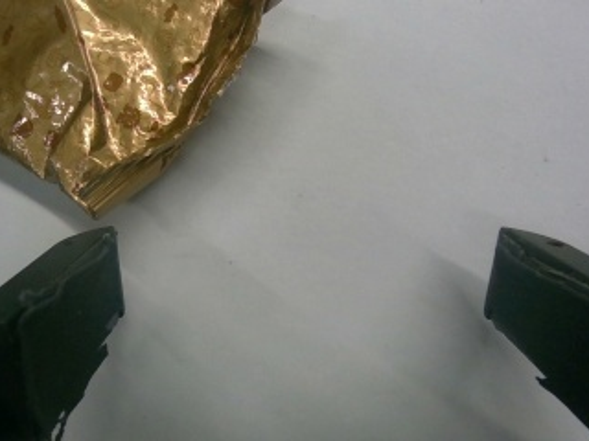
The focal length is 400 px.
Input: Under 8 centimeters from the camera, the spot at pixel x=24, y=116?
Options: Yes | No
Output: No
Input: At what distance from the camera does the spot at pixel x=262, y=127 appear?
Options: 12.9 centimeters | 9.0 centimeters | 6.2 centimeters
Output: 12.9 centimeters
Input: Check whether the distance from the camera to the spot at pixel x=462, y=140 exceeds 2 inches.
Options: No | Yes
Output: Yes
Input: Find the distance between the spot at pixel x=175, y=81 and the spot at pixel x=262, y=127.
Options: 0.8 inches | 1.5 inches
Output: 1.5 inches
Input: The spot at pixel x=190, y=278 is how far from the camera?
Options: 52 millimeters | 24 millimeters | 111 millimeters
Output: 111 millimeters
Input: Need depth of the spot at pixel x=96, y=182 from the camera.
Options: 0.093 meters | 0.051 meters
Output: 0.093 meters
